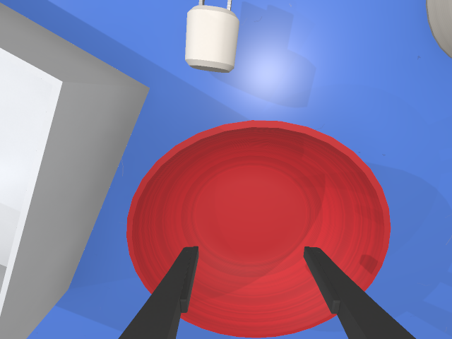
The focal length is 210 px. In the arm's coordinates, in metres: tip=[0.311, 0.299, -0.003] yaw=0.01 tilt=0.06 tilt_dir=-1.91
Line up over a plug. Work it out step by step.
Plug: pixel (211, 37)
Spot straight below the gripper: (245, 205)
Gap right in the image ≈ -0.018 m
Gap up in the image ≈ 0.093 m
Image right, in the arm's axes = (cos(yaw), sin(yaw)) = (cos(0.01), sin(0.01)) = (1.000, 0.010)
Image up, in the arm's axes = (-sin(yaw), cos(yaw)) = (-0.010, 1.000)
Move = gap right * image right + gap up * image up = -0.018 * (1.000, 0.010) + 0.093 * (-0.010, 1.000) = (-0.019, 0.093) m
Goal = tip + move = (0.311, 0.299) + (-0.019, 0.093) = (0.292, 0.392) m
Distance to move = sqrt((-0.019)^2 + 0.093^2) = 0.095 m
Lined up already (within 0.02 m)? 0.095 >= 0.02, so no
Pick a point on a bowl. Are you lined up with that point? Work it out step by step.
Bowl: pixel (258, 224)
Spot straight below the gripper: (245, 205)
Gap right in the image ≈ 0.009 m
Gap up in the image ≈ -0.015 m
Image right, in the arm's axes = (cos(yaw), sin(yaw)) = (cos(0.01), sin(0.01)) = (1.000, 0.010)
Image up, in the arm's axes = (-sin(yaw), cos(yaw)) = (-0.010, 1.000)
Move = gap right * image right + gap up * image up = 0.009 * (1.000, 0.010) + (-0.015) * (-0.010, 1.000) = (0.009, -0.015) m
Goal = tip + move = (0.311, 0.299) + (0.009, -0.015) = (0.320, 0.284) m
Distance to move = sqrt(0.009^2 + (-0.015)^2) = 0.017 m
Lined up (within 0.02 m)? 0.017 < 0.02, so yes
